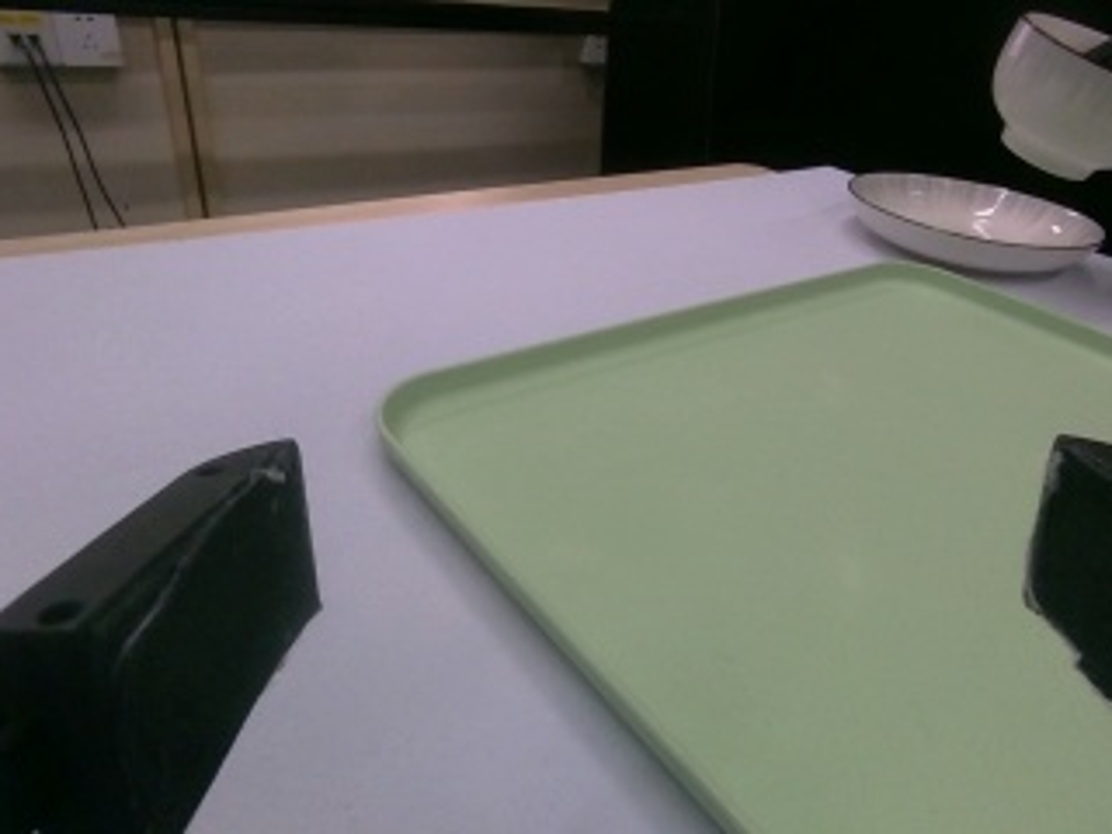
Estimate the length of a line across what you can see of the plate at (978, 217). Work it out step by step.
Actual span: about 15.9 cm
Opposite edges: (853, 199), (1093, 252)
Span in pixels = sqrt((1093 - 853)^2 + (252 - 199)^2) = 246 px
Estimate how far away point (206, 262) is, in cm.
39.6
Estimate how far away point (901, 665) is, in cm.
20.6
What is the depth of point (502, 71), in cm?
162.3
